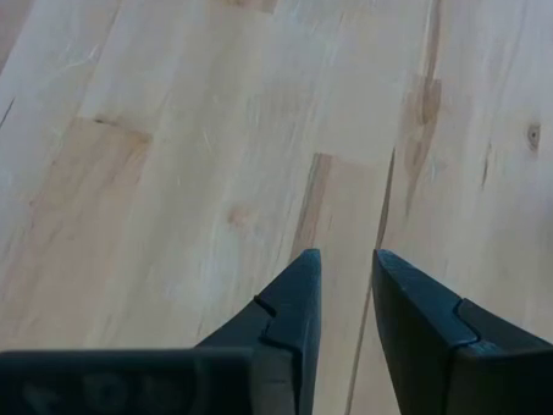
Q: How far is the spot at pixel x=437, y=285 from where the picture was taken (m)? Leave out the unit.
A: 0.078
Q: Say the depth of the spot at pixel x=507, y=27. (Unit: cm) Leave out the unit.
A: 24.1
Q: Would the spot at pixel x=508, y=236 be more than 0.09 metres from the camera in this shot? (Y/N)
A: Y
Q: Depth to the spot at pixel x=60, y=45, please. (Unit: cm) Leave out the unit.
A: 23.5
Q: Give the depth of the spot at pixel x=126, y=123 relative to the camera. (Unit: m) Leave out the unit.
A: 0.225
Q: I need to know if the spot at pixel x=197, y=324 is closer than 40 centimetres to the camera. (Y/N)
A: Y
